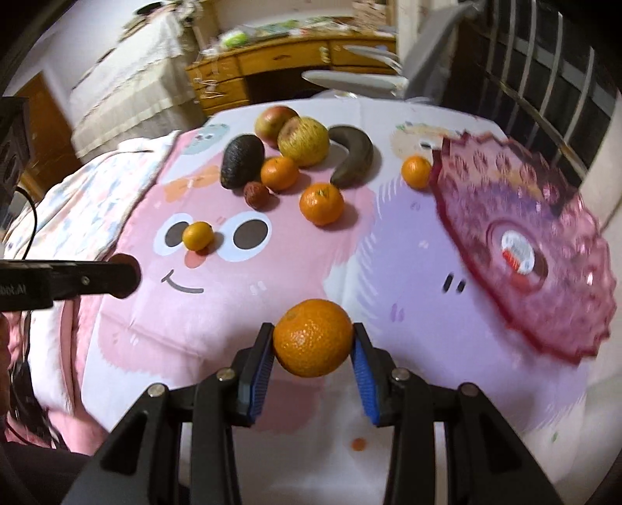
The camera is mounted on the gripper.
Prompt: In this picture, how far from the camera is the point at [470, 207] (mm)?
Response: 214 millimetres

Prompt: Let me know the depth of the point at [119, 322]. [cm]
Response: 22.7 centimetres

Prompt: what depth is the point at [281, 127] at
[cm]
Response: 29.0 centimetres

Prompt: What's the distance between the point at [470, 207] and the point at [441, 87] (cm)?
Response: 63.5 centimetres

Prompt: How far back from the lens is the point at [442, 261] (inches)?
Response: 8.3 inches

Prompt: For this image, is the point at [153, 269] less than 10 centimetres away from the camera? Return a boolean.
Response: false

